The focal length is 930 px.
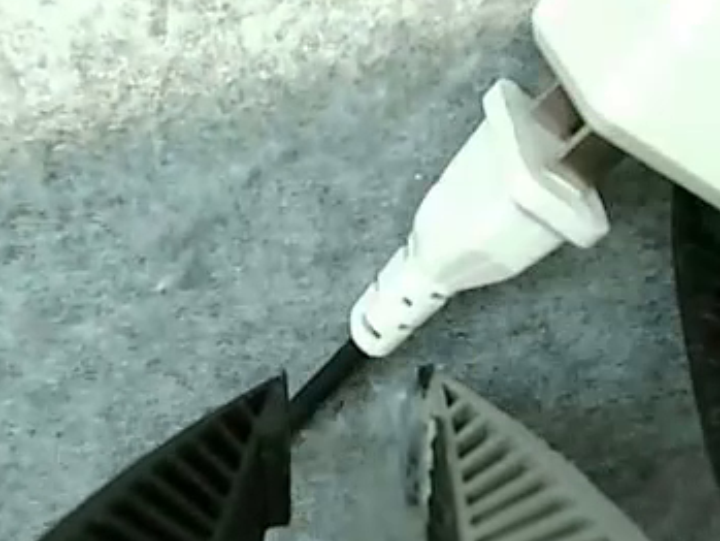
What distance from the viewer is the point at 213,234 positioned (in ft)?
0.45

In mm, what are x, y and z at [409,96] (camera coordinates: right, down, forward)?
(7, -23, 124)

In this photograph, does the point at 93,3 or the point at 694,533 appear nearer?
the point at 93,3

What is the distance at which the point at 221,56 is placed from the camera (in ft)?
0.40

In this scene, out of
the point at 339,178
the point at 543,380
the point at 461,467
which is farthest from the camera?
the point at 543,380

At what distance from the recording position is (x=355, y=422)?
0.16m

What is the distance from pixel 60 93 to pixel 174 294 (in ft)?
0.11

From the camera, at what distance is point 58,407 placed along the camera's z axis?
0.15m

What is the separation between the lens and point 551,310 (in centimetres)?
14.5

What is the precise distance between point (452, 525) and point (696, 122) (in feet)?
0.16

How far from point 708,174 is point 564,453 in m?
0.08

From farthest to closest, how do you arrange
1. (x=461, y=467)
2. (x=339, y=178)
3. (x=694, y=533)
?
1. (x=694, y=533)
2. (x=339, y=178)
3. (x=461, y=467)

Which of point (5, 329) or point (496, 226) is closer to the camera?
point (496, 226)

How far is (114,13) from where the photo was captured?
11.7 centimetres

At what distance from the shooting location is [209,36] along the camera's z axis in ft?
0.39

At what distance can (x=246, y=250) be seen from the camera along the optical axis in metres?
0.14

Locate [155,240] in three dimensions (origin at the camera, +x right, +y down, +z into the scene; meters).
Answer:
(-0.030, -0.004, 0.136)

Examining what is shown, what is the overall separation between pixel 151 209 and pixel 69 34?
2.7 cm

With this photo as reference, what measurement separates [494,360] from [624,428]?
2.8 centimetres

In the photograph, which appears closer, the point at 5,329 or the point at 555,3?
the point at 555,3

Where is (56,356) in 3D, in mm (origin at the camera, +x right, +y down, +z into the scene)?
(-48, 14, 148)

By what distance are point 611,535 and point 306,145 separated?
0.06m

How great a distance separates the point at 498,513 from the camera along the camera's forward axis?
0.327 ft
